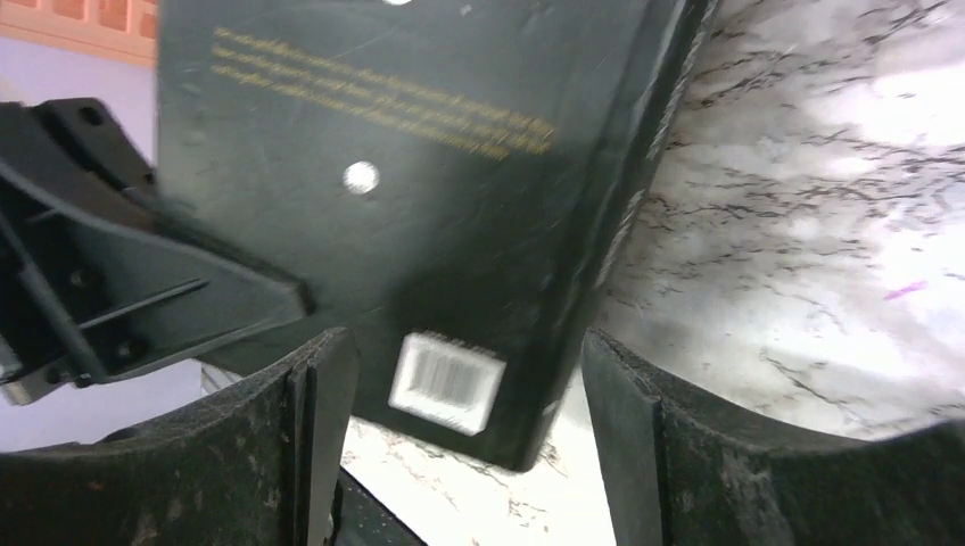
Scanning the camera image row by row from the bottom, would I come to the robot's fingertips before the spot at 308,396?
No.
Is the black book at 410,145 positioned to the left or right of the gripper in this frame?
Should be left.
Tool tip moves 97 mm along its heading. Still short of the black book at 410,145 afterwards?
no
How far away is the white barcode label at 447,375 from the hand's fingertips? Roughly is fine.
Around 32 mm to the white barcode label at 447,375.
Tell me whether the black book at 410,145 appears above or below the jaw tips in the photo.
In the photo, the black book at 410,145 is above the jaw tips.
